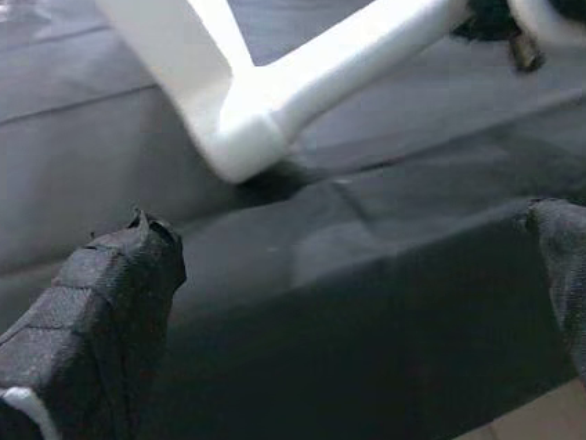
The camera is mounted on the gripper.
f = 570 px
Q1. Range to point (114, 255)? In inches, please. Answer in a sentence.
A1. From the lens, point (114, 255) is about 3.3 inches away.

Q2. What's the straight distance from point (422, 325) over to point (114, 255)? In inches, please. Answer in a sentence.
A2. The real-world distance between point (422, 325) and point (114, 255) is approximately 6.9 inches.

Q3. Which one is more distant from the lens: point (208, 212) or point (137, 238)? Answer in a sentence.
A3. Looking at point (208, 212) and point (137, 238), the one further back is point (208, 212).

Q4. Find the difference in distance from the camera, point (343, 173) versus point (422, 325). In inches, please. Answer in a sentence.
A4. Along the optical axis, point (343, 173) lies beyond point (422, 325) by 2.4 inches.

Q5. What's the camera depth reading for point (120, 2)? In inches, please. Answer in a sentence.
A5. Point (120, 2) lies at roughly 8.9 inches from the camera.

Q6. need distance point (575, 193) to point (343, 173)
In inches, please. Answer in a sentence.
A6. Taking depth into account, point (575, 193) and point (343, 173) are 4.4 inches apart.

